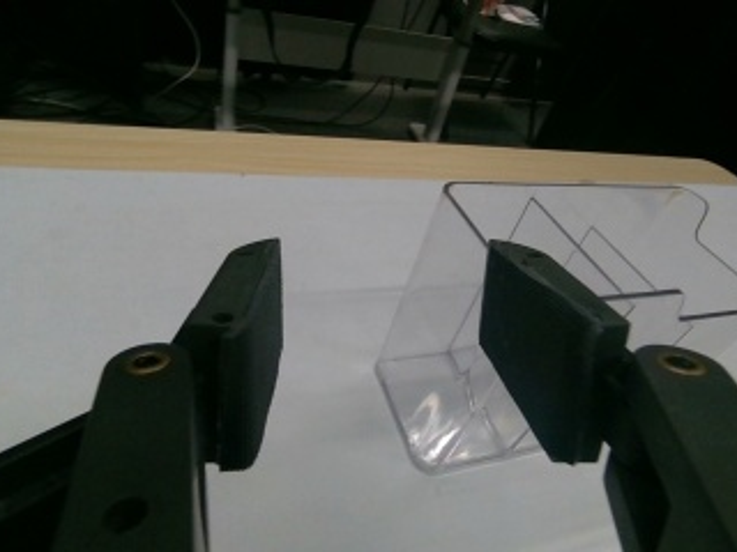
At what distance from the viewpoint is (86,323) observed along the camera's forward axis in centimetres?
22.7

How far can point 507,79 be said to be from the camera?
2225 millimetres

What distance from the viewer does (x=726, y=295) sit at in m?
0.187

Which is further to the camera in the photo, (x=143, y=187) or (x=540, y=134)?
(x=540, y=134)

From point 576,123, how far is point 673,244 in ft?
4.117

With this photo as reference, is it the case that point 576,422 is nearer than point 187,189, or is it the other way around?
point 576,422

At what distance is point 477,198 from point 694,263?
9.0 centimetres

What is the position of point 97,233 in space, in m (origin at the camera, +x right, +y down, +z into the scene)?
(-0.150, -0.024, 0.271)

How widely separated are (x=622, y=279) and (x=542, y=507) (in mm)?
106

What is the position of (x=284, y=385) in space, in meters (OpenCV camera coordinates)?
(-0.038, 0.050, 0.226)

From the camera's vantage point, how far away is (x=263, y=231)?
30.3 centimetres

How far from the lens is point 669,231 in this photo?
0.769 ft

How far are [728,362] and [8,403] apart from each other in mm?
380

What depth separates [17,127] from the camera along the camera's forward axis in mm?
366

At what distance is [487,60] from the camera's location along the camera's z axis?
2.156 m

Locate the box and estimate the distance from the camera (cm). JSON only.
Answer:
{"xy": [599, 265], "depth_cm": 23.0}

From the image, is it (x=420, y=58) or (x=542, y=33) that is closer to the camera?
(x=420, y=58)

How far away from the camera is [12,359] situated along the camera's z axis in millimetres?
205
